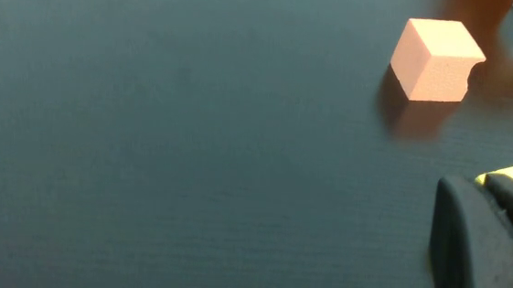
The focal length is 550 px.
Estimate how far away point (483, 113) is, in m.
0.349
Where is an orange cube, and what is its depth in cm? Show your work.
Pixel: (435, 55)
Endpoints: (391, 58), (477, 62)
Span in pixels = sqrt((477 - 391)^2 + (62 - 58)^2) = 86 px
Physical span ≈ 5.4 cm
Distance from the camera = focal length * physical span / span in pixels = 550 * 5.4 / 86 = 34.5 cm
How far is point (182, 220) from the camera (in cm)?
24.9
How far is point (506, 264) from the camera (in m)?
0.078
